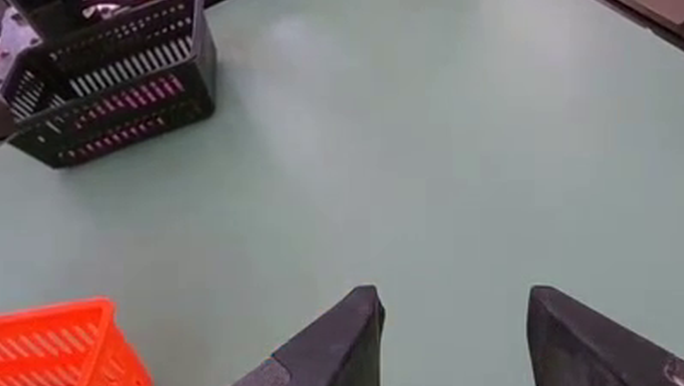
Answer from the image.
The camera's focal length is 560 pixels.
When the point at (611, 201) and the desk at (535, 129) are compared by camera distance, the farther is the desk at (535, 129).
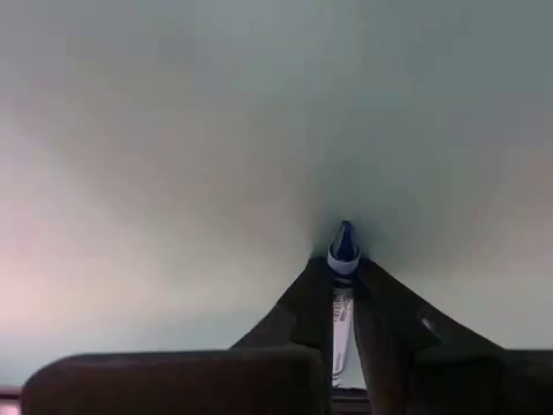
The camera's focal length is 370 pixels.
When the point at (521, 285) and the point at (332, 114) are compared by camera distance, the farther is the point at (521, 285).
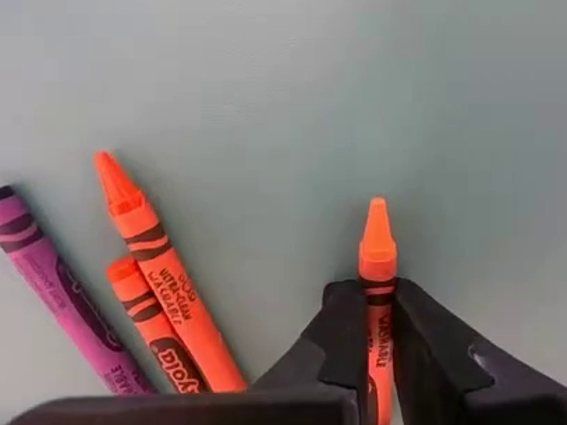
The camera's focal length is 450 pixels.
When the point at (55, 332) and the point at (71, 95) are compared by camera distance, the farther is the point at (55, 332).
